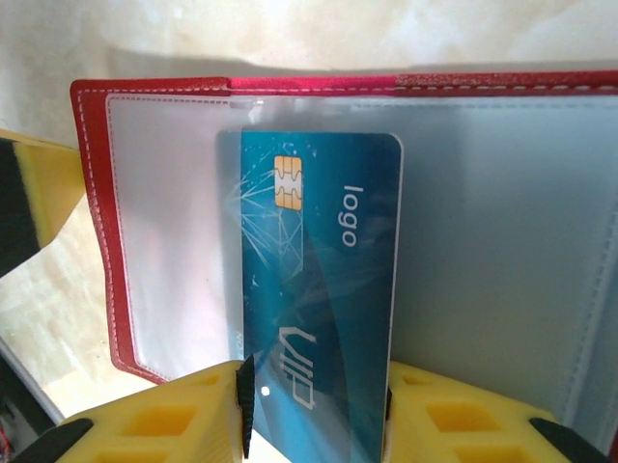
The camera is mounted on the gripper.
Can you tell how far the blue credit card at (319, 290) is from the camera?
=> 79 mm.
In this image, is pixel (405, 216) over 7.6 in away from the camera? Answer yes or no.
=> No.
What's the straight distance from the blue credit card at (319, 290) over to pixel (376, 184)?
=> 26 mm.
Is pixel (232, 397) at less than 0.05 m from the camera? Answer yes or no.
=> No.
